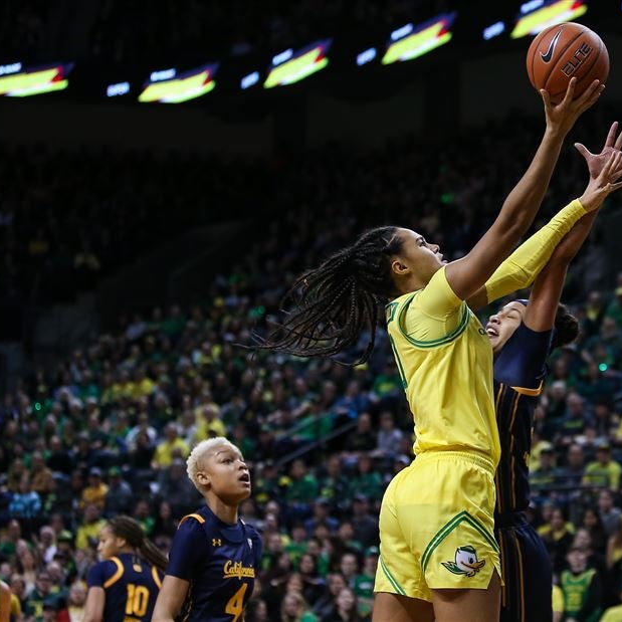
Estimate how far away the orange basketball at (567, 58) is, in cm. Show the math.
Edges: (525, 62), (609, 62)
Actual size: about 27.9 cm
Apparent size = 609 - 525 = 84 px
Focal length: about 1570 px
Distance from the camera = focal length * actual size / apparent size = 1570 * 27.9 / 84 = 521.5 cm
